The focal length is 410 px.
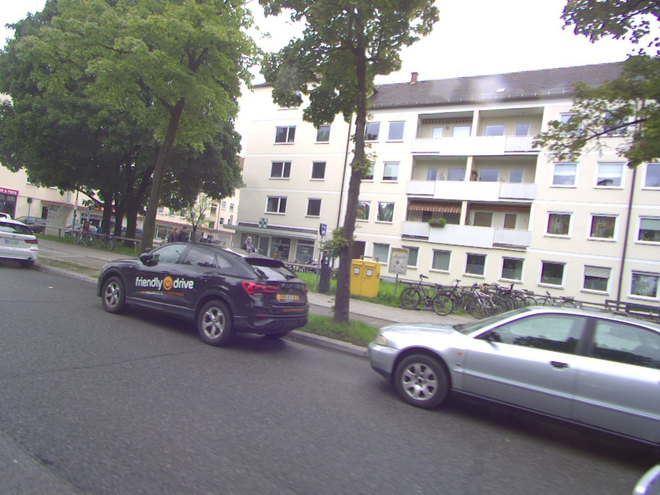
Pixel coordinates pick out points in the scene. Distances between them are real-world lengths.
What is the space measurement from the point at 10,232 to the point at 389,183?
77.6 ft

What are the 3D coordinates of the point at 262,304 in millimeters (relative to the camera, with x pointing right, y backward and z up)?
(-1031, -6138, -839)

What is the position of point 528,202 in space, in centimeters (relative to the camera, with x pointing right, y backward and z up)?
(1240, -2630, 268)

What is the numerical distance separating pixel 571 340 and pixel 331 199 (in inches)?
1087

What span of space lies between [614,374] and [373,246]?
26.6 metres

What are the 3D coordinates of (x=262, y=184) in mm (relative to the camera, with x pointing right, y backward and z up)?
(-5977, -35756, 5355)

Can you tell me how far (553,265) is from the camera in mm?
25469

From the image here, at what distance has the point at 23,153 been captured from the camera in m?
22.3

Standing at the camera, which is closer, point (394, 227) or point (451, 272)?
point (451, 272)

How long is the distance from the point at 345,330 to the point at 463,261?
69.7 feet

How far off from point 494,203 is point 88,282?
978 inches

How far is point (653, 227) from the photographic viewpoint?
2347 centimetres

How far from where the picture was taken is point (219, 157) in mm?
21486

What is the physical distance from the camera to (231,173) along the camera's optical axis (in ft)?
72.1

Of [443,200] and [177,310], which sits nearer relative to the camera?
[177,310]

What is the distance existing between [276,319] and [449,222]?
2552 centimetres

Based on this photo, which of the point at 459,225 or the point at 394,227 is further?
the point at 394,227

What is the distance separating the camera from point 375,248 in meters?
30.7

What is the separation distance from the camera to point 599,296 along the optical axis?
24.1 meters

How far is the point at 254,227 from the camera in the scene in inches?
1367

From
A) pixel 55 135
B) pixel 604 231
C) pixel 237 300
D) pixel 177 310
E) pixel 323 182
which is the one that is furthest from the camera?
pixel 323 182

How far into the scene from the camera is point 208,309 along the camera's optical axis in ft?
20.9

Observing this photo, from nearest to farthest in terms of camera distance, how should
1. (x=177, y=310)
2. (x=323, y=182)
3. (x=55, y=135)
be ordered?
(x=177, y=310) → (x=55, y=135) → (x=323, y=182)
